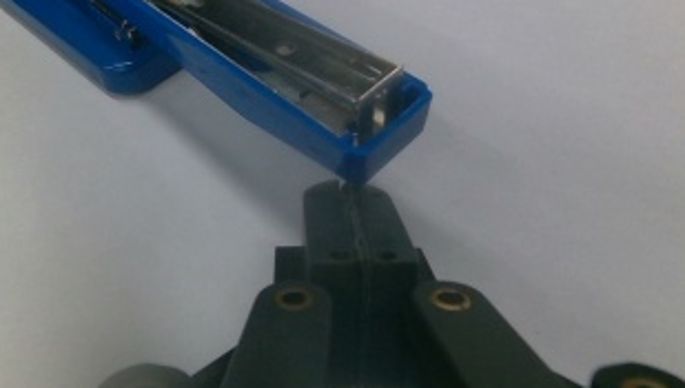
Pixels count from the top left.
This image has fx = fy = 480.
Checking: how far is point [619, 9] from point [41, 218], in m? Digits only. 0.197
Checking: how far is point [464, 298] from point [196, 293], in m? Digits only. 0.068
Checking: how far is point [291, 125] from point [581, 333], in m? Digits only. 0.080
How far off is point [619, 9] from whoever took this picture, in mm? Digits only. 175
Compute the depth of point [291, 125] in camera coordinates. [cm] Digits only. 10.2
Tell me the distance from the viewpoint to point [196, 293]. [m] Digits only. 0.113
